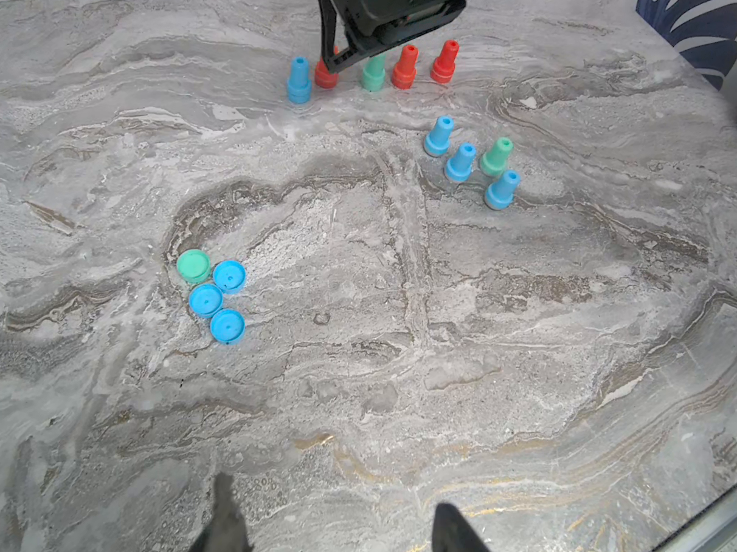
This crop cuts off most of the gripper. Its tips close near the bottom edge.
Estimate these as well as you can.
> what's the forward distance to the blue cap at (x=228, y=324) from the fingertips along the approach axis
No need to be exact.
It's 22 centimetres.
> How much farther forward along the gripper's axis is the green cap at (x=492, y=162) than the fingertips? No need to be exact.
37 centimetres forward.
> Left or right of the gripper: the green cap at (x=492, y=162)?
Right, as far as I can tell.
> Give me the side offset to the blue cap at (x=228, y=324), measured from the fingertips. No need to be exact.
Probably 9 centimetres left.
